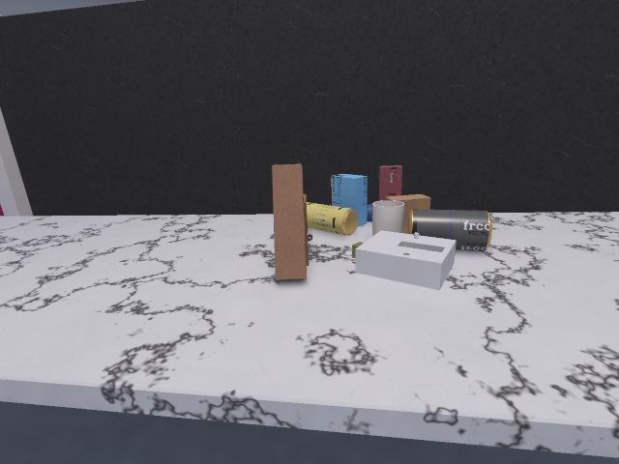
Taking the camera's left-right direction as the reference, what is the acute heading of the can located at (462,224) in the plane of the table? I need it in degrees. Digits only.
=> 16
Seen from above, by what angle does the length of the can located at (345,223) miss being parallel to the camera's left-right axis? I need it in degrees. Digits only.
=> 41
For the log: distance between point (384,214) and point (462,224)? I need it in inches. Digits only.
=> 4.8
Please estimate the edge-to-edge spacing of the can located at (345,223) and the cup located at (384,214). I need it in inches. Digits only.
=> 1.9
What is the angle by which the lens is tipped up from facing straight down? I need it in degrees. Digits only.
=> 73
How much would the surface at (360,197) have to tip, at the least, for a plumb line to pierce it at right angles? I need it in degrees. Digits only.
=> 90
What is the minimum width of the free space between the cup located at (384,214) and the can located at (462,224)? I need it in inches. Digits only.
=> 0.4
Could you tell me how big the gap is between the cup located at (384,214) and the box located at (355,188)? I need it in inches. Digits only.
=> 3.2
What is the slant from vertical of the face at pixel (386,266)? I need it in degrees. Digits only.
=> 0
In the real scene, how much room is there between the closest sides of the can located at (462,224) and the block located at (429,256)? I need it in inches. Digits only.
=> 0.6
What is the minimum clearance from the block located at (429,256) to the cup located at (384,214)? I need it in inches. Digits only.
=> 0.9
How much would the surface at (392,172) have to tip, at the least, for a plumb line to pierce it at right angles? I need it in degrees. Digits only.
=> 89
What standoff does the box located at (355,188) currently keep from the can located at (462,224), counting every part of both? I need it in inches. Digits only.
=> 5.0
